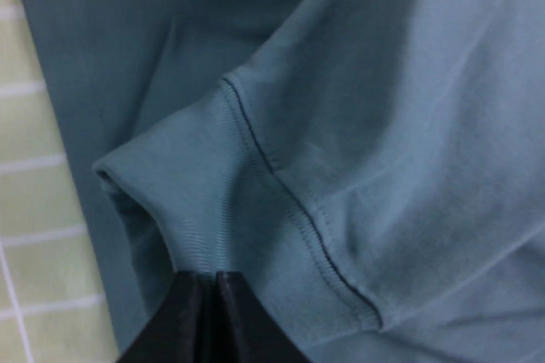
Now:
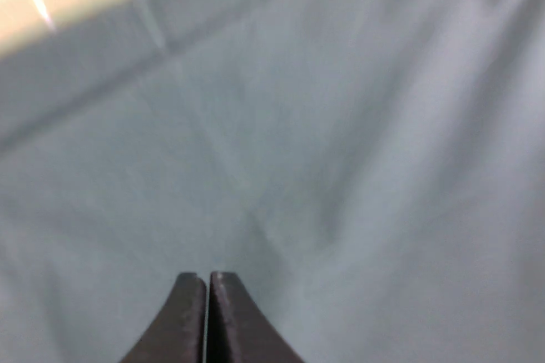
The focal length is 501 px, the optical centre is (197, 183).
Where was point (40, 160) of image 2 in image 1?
out of view
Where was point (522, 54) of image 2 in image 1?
out of view
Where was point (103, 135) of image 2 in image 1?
out of view
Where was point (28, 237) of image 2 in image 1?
out of view
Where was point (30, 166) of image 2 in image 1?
out of view
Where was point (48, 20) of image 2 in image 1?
out of view
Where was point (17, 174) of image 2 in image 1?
out of view
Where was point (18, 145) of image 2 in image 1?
out of view
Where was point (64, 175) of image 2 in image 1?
out of view
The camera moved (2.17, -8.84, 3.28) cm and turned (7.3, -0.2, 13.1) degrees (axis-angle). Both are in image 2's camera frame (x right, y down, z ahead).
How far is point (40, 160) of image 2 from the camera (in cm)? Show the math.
Match in image 1: out of view, so can't triangulate
Estimated depth: about 21.8 cm
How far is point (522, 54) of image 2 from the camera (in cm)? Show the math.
Match in image 1: out of view, so can't triangulate
Estimated depth: about 22.2 cm
